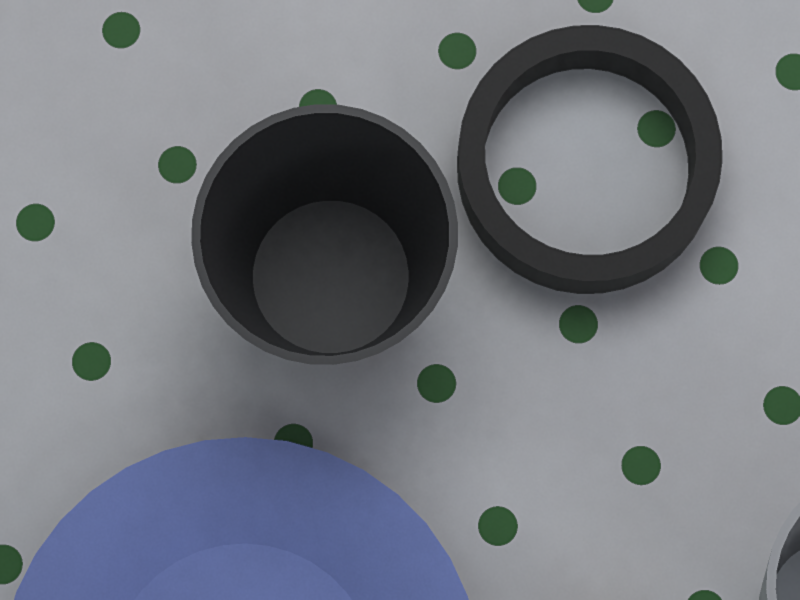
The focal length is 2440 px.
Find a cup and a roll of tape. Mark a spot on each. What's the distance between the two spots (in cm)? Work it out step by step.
Cup: at (324, 234), depth ~ 89.4 cm
Roll of tape: at (620, 61), depth ~ 89.3 cm
Offset across the image ~ 12.5 cm
Depth offset = 89.4 - 89.3 = 0.1 cm
Straight-line distance = sqrt(offset across the image**2 + depth offset**2) = sqrt(12.5**2 + 0.1**2) = 12.5 cm
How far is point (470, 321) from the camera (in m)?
0.89
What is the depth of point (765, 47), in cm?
91.2
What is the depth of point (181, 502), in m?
0.87
